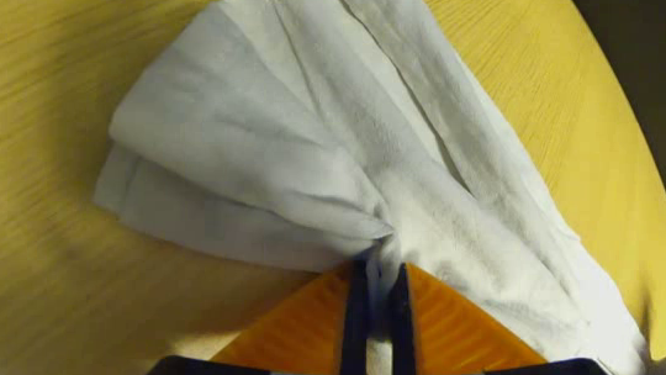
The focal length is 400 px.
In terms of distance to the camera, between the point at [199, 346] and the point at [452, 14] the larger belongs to the point at [452, 14].
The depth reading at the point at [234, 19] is 13.2 cm.
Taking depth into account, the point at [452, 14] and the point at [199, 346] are 25.2 cm apart.
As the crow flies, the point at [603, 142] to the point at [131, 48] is 43.0 cm.
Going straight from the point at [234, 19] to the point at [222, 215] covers 8.0 cm.
